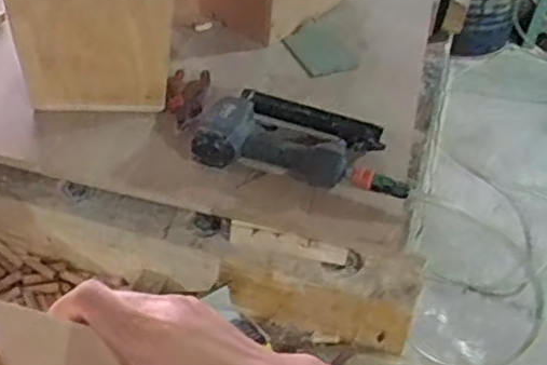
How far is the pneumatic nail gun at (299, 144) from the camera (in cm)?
96.5
